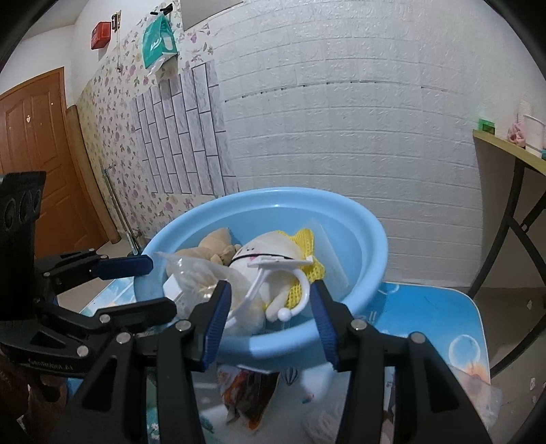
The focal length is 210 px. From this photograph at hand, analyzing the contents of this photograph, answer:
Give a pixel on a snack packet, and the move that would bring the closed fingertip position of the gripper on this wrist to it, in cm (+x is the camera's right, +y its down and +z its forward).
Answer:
(246, 393), offset (-2.0, 9.0, -0.3)

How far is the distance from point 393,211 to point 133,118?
1341mm

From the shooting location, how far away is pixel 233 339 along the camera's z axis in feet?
0.350

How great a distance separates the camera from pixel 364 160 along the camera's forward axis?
597 mm

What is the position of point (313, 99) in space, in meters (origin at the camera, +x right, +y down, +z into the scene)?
(0.133, -0.411, 0.554)

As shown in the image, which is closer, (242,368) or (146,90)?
(242,368)

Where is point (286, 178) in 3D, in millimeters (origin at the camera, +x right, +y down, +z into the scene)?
(58, -190, 748)

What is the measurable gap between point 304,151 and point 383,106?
1.006 ft

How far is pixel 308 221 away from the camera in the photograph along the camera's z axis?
284mm

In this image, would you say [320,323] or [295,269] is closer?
[320,323]

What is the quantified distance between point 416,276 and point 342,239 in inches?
29.80

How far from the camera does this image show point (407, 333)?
0.169 m

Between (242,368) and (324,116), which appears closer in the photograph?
(242,368)

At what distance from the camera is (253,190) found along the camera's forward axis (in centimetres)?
31.4

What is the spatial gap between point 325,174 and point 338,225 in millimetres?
483

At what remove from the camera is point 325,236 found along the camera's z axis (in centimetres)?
25.9

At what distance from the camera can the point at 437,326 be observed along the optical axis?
0.161 meters

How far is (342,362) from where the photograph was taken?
6.3 cm
